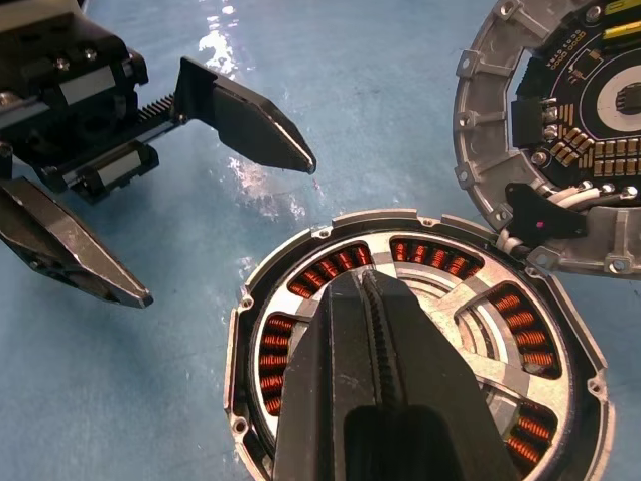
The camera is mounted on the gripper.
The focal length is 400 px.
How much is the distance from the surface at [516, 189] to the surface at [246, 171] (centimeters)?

13.6 centimeters.

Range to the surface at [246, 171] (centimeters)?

21.1 centimeters.

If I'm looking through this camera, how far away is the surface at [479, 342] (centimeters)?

11.0 centimeters.

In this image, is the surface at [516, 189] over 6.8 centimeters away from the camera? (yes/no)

Yes.

